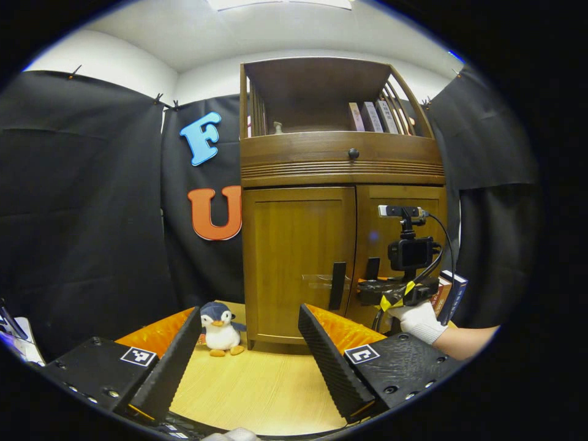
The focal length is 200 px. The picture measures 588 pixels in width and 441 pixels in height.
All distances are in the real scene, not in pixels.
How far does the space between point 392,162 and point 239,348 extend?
745 mm

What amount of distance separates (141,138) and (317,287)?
3.459 ft

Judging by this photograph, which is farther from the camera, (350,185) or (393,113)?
(393,113)

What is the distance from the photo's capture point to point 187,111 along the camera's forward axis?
841 mm

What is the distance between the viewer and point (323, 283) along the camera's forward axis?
45.7 cm

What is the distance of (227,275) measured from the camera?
0.894 m

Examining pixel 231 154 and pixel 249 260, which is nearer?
pixel 249 260

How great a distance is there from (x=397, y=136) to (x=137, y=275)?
1127 mm

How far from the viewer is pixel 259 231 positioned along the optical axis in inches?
17.88

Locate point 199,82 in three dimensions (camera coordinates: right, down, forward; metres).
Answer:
(-0.584, -1.132, 0.939)

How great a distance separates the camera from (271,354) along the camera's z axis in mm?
493

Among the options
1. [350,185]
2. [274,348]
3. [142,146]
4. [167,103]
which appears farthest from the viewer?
[167,103]

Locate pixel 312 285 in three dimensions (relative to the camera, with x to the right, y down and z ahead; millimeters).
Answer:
(50, 181, 461)

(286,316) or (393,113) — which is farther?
(393,113)

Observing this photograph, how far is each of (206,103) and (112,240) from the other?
0.960 meters

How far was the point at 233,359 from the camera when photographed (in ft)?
1.455

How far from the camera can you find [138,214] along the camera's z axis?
26.73 inches

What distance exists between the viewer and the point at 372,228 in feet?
1.434

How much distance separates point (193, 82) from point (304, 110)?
0.953 metres

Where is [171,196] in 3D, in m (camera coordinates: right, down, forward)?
(-0.607, -0.141, 0.841)

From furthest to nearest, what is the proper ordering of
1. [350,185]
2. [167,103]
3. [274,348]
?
[167,103] → [274,348] → [350,185]

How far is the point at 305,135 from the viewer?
0.440 m

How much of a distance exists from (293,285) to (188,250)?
0.662m
